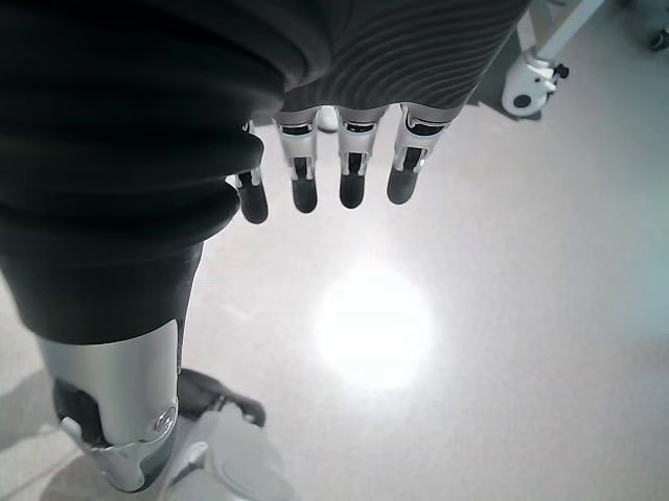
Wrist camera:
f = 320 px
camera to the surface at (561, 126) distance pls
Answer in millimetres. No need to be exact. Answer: 834
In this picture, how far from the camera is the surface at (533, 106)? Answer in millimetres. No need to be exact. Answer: 782
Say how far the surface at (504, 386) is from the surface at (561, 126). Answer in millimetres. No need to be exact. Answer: 688
